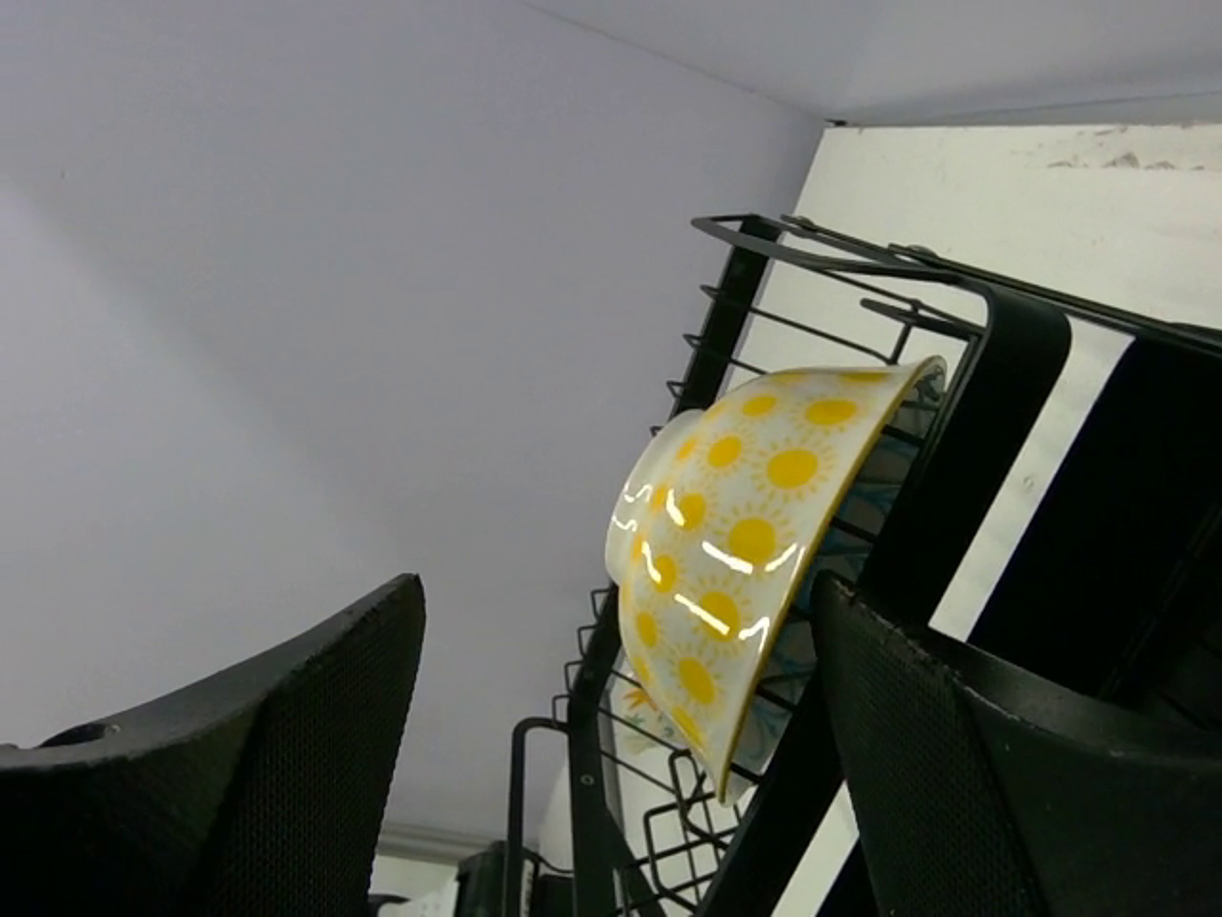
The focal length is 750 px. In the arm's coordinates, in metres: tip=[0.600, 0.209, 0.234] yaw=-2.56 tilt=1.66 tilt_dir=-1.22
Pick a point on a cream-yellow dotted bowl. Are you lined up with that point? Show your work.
Cream-yellow dotted bowl: at (732, 497)
Spot straight below the gripper: (677, 576)
Offset right in the picture ≈ 0.018 m
Offset up in the picture ≈ 0.007 m
Picture right, in the arm's axes = (cos(yaw), sin(yaw)) = (cos(-2.56), sin(-2.56)) = (-0.836, -0.549)
Picture up, in the arm's axes = (-sin(yaw), cos(yaw)) = (0.549, -0.836)
Move = offset right × picture right + offset up × picture up = 0.018 × (-0.836, -0.549) + 0.007 × (0.549, -0.836) = (-0.011, -0.016) m
Target = tip + move = (0.600, 0.209) + (-0.011, -0.016) = (0.589, 0.193) m
Distance to move = √((-0.011)² + (-0.016)²) = 0.019 m
Lined up (within 0.02 m)? 0.019 < 0.02, so yes
